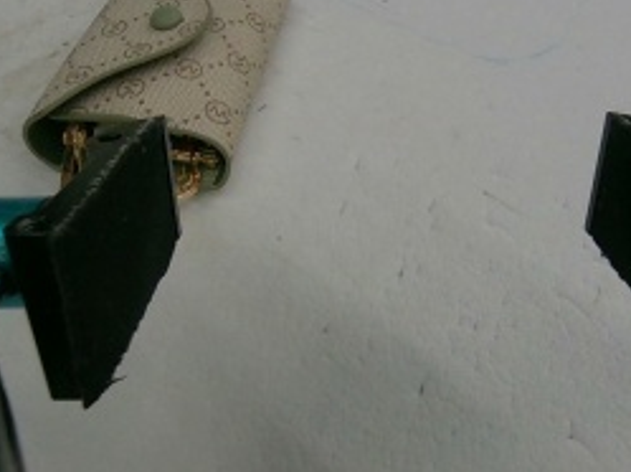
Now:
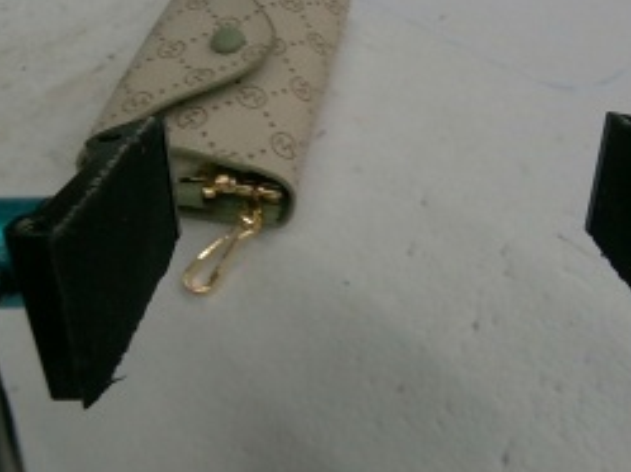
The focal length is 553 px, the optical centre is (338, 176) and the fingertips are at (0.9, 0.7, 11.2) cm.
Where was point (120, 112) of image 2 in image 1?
[62, 84]
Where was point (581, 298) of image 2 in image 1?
[502, 247]
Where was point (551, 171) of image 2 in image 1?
[481, 135]
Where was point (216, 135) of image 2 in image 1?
[153, 103]
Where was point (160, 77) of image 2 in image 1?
[102, 53]
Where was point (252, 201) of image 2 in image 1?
[190, 166]
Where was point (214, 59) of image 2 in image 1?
[152, 35]
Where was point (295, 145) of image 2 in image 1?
[230, 113]
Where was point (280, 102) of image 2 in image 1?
[216, 74]
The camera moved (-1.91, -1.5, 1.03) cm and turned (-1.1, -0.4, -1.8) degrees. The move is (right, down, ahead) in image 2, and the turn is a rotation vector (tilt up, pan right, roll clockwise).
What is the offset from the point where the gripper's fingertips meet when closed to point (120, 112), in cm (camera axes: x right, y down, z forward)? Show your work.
Match in image 1: (62, 84)
Lens distortion: small
With the camera's turn undone = (62, 84) rotated by (1.1, 0.4, 1.8) degrees = (69, 65)
Shift in x = 69 − 120 = -51 px
Pixels from centre = 69 − 338 = -269 px
Depth = (focal length × move right − pixels from centre × move ahead) ÷ shift = (553 × (-1.91) − (-269) × 1.03) ÷ (-51) = (-1056.23 − (-277.07)) ÷ (-51) = -779.16 ÷ (-51) = 15.3 cm
Right of the camera = (x − centre x) × depth ÷ focal length = (120 − 338) × 15.3 ÷ 553 = -6.0 cm
Down from the camera = (y − centre y) × depth ÷ focal length = (112 − 176) × 15.3 ÷ 553 = -1.8 cm
Offset = (right, down, depth) − fingertips = (-6.0, -1.8, 15.3) − (0.9, 0.7, 11.2) = (-6.9, -2.5, 4.1) cm
Between the fingers? no
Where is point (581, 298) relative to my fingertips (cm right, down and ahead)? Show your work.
Match in image 1: (502, 247)
Lens distortion: small
With the camera's turn undone = (502, 247) rotated by (1.1, 0.4, 1.8) degrees = (504, 242)
Shift in x = 504 − 581 = -77 px
Pixels from centre = 504 − 338 = 166 px
Depth = (focal length × move right − pixels from centre × move ahead) ÷ shift = (553 × (-1.91) − 166 × 1.03) ÷ (-77) = (-1056.23 − 170.98) ÷ (-77) = -1227.21 ÷ (-77) = 15.9 cm
Right of the camera = (x − centre x) × depth ÷ focal length = (581 − 338) × 15.9 ÷ 553 = 7.0 cm
Down from the camera = (y − centre y) × depth ÷ focal length = (298 − 176) × 15.9 ÷ 553 = 3.5 cm
Offset = (right, down, depth) − fingertips = (7.0, 3.5, 15.9) − (0.9, 0.7, 11.2) = (6.1, 2.8, 4.7) cm
Between the fingers? no
